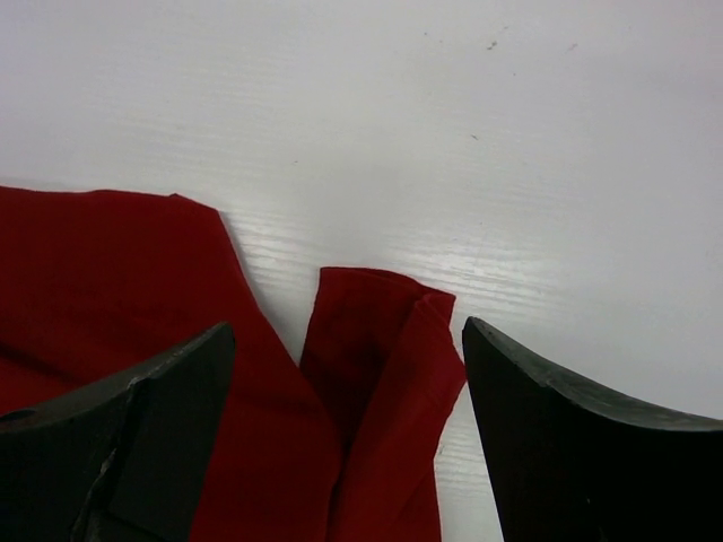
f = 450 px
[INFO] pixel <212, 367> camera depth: 0.127 m.
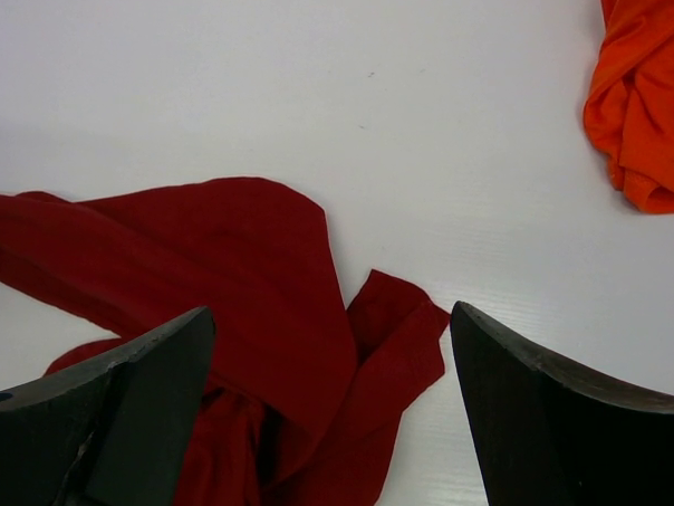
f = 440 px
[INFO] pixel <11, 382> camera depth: 0.339 m.
